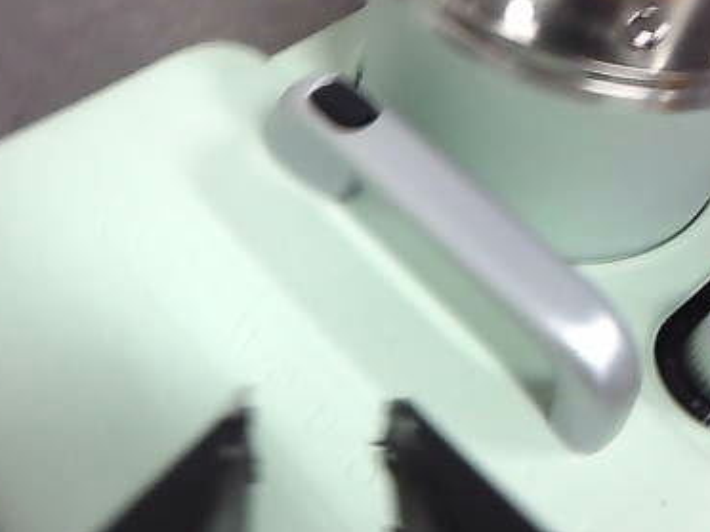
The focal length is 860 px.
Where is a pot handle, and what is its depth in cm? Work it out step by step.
Location: (348, 145)
Opposite edges: (296, 84), (627, 413)
Apparent size = √((627 − 296)² + (413 − 84)²) = 467 px
True size ≈ 13.7 cm
Depth = focal length × true size ÷ apparent size = 860 × 13.7 ÷ 467 = 25.2 cm
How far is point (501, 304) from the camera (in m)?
0.24
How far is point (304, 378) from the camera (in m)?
0.25
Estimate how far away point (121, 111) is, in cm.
31.4
